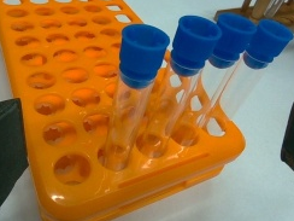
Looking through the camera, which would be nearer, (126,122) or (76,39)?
(126,122)

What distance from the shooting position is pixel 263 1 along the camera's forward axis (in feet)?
1.114

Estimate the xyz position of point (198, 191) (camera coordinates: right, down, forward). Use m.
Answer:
(0.036, 0.057, 0.191)

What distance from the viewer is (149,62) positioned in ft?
0.285

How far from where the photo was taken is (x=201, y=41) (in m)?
0.092

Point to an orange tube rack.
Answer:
(56, 63)

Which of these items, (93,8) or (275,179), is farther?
(93,8)

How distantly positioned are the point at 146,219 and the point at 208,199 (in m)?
0.047

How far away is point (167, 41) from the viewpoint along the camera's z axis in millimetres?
87

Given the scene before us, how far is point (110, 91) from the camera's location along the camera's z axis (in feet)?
0.567

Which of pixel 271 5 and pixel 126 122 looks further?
pixel 271 5

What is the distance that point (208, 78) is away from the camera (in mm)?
127

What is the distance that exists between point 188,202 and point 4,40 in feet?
0.576

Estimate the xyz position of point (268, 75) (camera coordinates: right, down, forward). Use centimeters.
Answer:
(14.3, -4.2, 31.8)

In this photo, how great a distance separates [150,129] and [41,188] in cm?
6.0

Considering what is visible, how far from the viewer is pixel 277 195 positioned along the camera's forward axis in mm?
204

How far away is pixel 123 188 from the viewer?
12.8 cm

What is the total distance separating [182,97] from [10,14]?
7.09 inches
